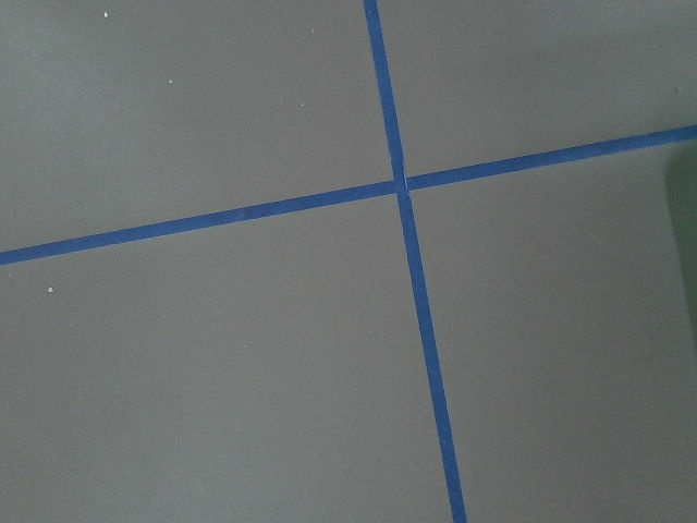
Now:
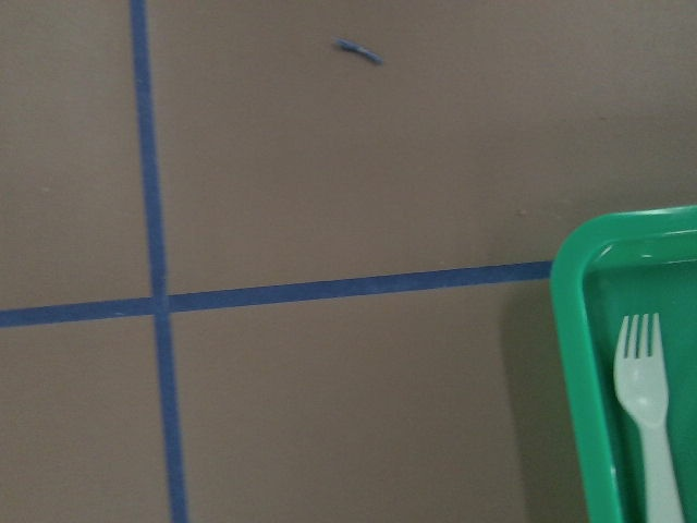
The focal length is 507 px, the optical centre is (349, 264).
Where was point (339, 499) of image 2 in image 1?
[553, 313]
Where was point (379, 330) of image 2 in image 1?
[574, 188]
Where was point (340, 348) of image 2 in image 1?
[544, 204]
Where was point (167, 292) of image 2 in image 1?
[405, 175]
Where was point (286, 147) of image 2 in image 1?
[487, 54]
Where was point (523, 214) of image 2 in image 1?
[678, 90]
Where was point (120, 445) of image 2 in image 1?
[383, 291]
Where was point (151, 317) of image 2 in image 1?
[395, 196]
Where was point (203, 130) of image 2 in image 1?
[418, 46]
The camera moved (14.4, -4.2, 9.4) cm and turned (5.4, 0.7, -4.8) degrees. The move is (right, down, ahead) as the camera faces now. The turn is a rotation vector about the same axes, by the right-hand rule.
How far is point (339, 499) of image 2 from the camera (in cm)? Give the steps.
Same point in image 1: (553, 313)
Lens distortion: small
Without the rotation = (553, 313) rotated by (-5.4, -0.7, 4.8) degrees = (542, 378)
Disparity in x = 542 − 339 = 203 px
Pixels from centre = 542 − 349 = 193 px
Depth = (focal length × move right − pixels from centre × move ahead) / disparity = (507 × 14.4 − 193 × 9.4) / 203 = (7300.8 − 1814.2) / 203 = 5486.6 / 203 = 27.0 cm
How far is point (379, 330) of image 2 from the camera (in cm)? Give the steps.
Same point in image 1: (574, 188)
Lens distortion: small
Without the rotation = (574, 188) rotated by (-5.4, -0.7, 4.8) degrees = (568, 255)
Disparity in x = 568 − 379 = 189 px
Pixels from centre = 568 − 349 = 219 px
Depth = (focal length × move right − pixels from centre × move ahead) / disparity = (507 × 14.4 − 219 × 9.4) / 189 = (7300.8 − 2058.6) / 189 = 5242.2 / 189 = 27.7 cm
